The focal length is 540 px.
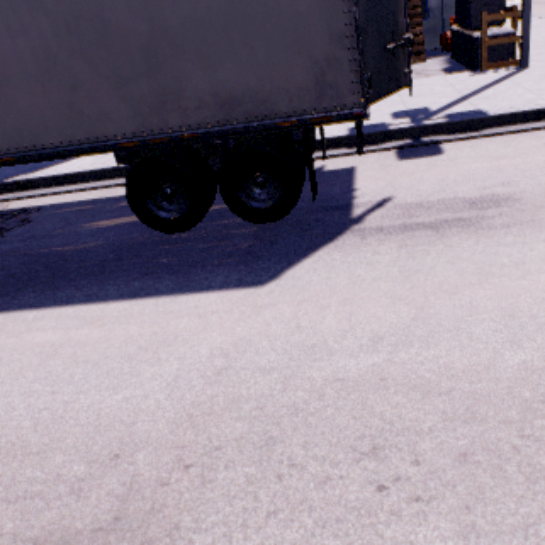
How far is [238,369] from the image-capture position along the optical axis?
14.7 feet

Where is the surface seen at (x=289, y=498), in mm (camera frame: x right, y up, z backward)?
(113, -1356, -3143)

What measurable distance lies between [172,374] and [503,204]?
449cm

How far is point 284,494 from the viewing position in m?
3.18

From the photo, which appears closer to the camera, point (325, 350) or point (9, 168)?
point (325, 350)

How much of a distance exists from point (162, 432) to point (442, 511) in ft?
6.78

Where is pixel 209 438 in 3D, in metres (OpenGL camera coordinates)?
(-0.42, -1.18, -3.78)

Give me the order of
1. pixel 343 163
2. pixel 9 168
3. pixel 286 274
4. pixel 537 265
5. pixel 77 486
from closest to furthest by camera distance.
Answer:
1. pixel 77 486
2. pixel 537 265
3. pixel 286 274
4. pixel 343 163
5. pixel 9 168

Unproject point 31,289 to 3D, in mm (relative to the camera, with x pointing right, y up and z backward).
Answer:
(-2805, -248, -6866)

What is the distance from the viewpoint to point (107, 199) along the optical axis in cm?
992

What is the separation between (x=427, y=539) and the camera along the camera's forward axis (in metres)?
2.68

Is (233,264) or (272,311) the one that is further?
(233,264)

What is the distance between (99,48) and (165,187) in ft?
5.72

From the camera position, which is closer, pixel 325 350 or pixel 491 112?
pixel 325 350

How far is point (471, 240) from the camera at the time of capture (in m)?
5.80

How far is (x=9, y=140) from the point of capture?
7505mm

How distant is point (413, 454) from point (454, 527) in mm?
576

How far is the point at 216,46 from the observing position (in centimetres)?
658

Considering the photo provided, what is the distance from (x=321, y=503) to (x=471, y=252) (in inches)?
136

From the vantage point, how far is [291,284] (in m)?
5.67

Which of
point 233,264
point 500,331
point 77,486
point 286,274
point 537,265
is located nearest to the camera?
point 77,486

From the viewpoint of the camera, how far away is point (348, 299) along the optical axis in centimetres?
515

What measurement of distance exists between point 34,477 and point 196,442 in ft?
3.60
